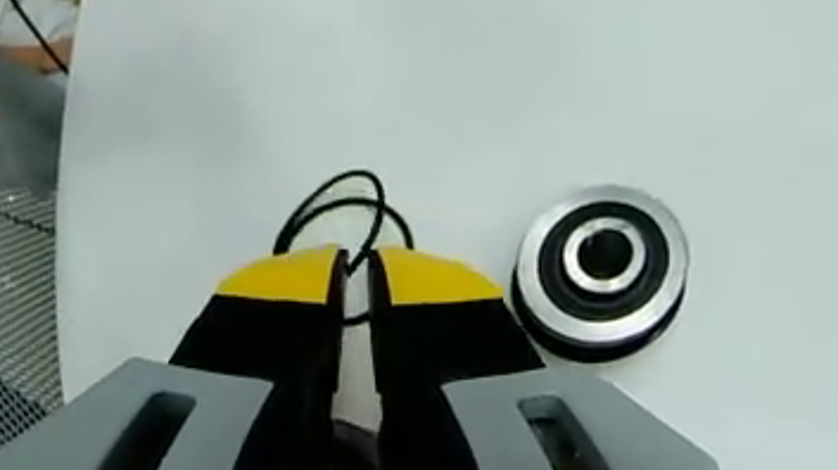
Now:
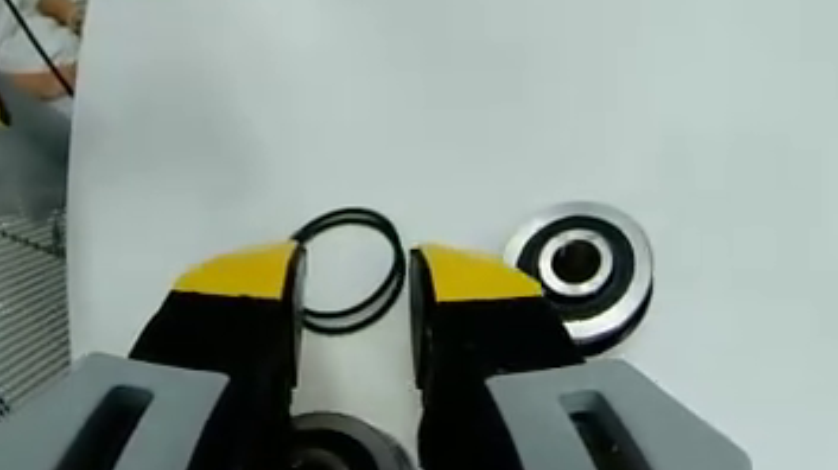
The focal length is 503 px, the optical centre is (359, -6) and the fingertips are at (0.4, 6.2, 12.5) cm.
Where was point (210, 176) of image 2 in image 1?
[207, 152]
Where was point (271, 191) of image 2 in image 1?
[272, 165]
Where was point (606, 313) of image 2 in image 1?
[639, 311]
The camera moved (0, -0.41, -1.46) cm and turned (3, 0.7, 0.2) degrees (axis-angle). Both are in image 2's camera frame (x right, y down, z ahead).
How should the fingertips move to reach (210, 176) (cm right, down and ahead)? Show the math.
Match in image 1: (207, 152)
Lens distortion: too large to triangulate
Depth ≈ 20.1 cm
Right of the camera ≈ -6.5 cm
Down from the camera ≈ 7.9 cm
Offset = (right, down, depth) - fingertips = (-6.5, 7.9, 20.1) - (0.4, 6.2, 12.5) = (-6.9, 1.7, 7.6) cm
Between the fingers? no
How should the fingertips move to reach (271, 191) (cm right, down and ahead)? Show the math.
Match in image 1: (272, 165)
Lens distortion: small
With the camera's turn undone = (272, 165) rotated by (-3, -0.7, -0.2) degrees = (265, 196)
Shift in x = 265 - 271 = -6 px, too small to triangulate
Depth ≈ 18.5 cm
Right of the camera ≈ -3.4 cm
Down from the camera ≈ 7.7 cm
Offset = (right, down, depth) - fingertips = (-3.4, 7.7, 18.5) - (0.4, 6.2, 12.5) = (-3.8, 1.5, 6.0) cm
Between the fingers? no
